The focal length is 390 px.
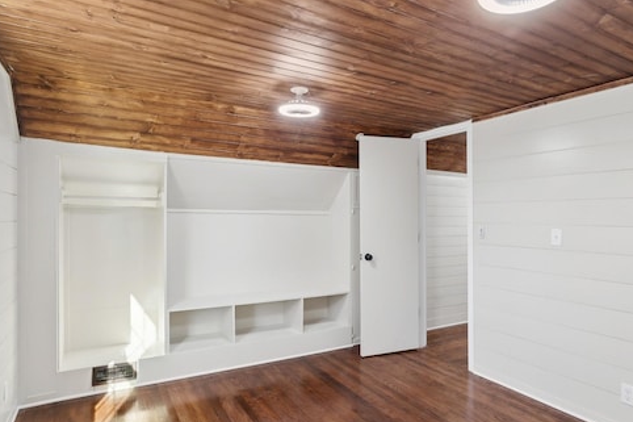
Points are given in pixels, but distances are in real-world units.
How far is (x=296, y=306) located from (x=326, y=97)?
216cm

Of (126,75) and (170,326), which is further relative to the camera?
(170,326)

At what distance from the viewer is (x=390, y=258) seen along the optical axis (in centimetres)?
394

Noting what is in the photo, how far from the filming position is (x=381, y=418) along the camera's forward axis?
2650 millimetres

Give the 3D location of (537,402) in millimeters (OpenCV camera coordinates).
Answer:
(1656, 1438, 2870)

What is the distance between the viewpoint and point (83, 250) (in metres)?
3.47

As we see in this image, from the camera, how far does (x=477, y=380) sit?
3.28 m

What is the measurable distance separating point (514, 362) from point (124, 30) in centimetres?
348

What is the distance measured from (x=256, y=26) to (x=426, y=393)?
2805mm

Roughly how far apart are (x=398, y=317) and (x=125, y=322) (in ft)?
8.57

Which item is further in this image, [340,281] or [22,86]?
[340,281]

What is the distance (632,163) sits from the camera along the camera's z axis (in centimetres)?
246

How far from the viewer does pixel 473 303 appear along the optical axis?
348 cm

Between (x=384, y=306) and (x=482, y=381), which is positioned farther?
(x=384, y=306)

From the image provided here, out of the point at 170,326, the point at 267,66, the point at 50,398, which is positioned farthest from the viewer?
the point at 170,326

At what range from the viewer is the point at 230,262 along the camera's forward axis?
13.3 feet

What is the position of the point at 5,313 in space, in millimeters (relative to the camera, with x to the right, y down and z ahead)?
(-1975, 656, 2510)

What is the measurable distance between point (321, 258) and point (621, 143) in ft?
9.58

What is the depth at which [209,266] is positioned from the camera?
3942 millimetres

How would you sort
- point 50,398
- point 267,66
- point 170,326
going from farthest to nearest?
point 170,326
point 50,398
point 267,66

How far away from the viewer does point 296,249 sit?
4.37 m

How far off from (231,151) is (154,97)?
875mm

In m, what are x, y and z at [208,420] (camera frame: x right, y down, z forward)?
(-0.74, 1.43, 2.65)
